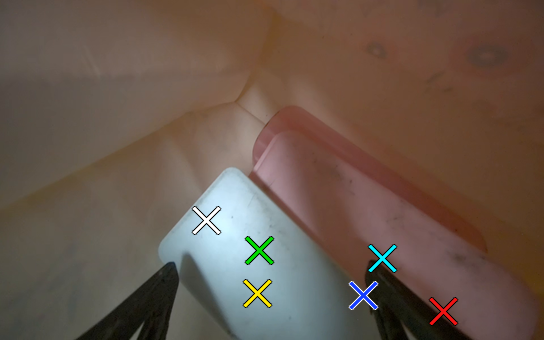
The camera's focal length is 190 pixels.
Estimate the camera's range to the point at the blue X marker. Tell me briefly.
10.7 cm from the camera.
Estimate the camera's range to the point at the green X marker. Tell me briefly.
Somewhere near 10.9 cm.
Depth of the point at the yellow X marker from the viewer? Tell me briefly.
The point at the yellow X marker sits about 10.5 cm away.
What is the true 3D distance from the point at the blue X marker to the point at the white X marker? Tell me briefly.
That's roughly 9.8 cm.
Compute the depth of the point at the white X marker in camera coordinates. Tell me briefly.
About 11.3 cm.
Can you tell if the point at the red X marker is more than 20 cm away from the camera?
No.
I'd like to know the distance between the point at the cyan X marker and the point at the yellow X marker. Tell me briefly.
I get 8.6 cm.
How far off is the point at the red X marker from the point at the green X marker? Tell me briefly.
They're about 11.8 cm apart.
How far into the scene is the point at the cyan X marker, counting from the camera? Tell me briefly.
12.7 cm.
